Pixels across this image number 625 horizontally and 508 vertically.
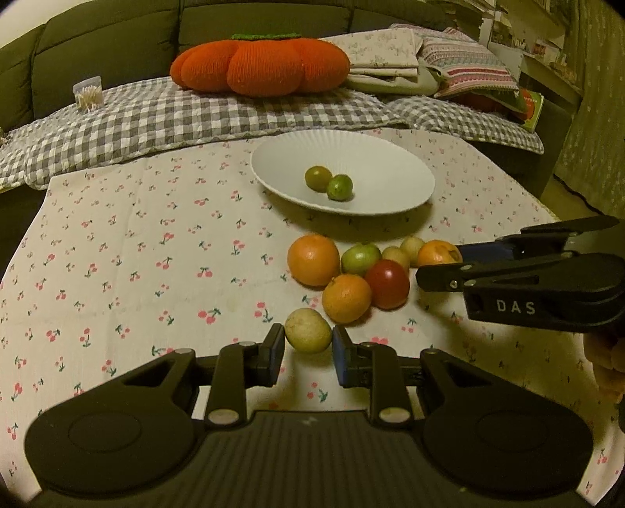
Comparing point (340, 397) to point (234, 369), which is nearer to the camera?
point (234, 369)

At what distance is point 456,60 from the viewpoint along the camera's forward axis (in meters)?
0.581

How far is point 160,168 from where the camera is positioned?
367 millimetres

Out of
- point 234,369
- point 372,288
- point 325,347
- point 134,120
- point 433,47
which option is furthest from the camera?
point 433,47

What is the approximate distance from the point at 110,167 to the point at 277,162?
0.280 m

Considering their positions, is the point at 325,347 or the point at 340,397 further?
the point at 340,397

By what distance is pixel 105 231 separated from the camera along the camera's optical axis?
265mm

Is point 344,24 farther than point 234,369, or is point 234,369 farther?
point 344,24

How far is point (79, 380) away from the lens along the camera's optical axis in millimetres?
152

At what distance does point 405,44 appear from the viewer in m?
0.588

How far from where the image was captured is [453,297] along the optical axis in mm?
234

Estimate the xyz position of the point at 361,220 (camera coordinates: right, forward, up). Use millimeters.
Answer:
(56, 303, 45)

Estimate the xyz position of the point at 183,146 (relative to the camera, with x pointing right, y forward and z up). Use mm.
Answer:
(-199, 406, 183)

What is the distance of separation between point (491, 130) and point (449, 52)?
0.843 feet

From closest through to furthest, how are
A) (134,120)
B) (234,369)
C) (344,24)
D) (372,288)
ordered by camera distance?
(234,369)
(372,288)
(134,120)
(344,24)

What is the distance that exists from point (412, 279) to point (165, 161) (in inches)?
14.77

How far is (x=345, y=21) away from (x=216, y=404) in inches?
43.94

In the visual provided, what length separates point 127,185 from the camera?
0.333 metres

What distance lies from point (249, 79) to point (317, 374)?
43.4cm

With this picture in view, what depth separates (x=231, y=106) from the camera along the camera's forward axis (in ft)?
1.401

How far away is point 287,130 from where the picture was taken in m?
0.439

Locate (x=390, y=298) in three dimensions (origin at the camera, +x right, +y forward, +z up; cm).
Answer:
(6.1, 21.1, -2.7)

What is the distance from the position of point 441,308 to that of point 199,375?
199 millimetres
